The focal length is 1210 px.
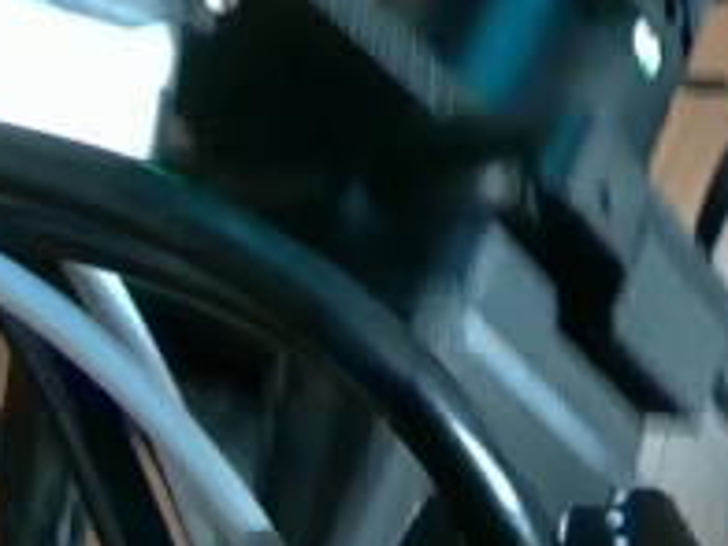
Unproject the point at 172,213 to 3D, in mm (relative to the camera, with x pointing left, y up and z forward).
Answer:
(14, 5, 93)

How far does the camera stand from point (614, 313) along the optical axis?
154mm

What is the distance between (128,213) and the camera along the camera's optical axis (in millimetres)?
94

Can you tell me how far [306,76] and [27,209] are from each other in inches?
2.92

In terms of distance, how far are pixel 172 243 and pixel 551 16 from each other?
0.108m

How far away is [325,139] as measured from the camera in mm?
168

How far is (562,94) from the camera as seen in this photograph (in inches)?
7.11

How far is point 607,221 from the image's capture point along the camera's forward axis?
152 mm

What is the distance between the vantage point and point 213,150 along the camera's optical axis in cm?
17.8

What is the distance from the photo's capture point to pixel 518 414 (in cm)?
14.6

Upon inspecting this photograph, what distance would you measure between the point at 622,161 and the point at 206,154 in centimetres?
6.1

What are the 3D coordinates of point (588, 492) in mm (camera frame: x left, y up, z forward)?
(-28, -27, 152)

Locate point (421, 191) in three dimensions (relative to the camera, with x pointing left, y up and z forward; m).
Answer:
(-0.008, 0.011, 0.154)

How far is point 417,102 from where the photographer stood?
0.530 feet

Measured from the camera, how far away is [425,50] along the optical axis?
0.183 metres
